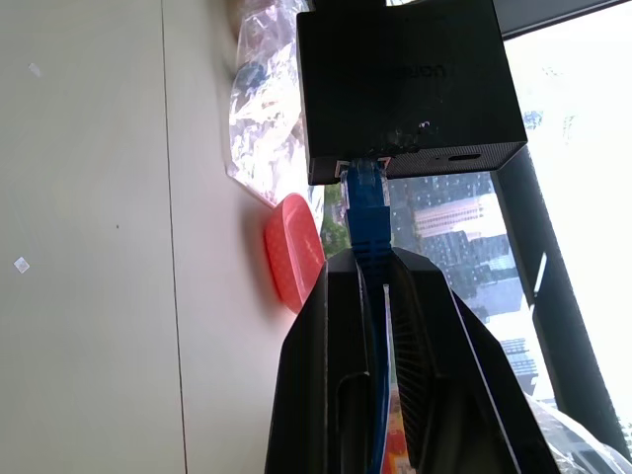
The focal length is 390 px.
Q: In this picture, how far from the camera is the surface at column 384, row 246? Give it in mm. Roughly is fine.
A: 95 millimetres
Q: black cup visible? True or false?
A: False
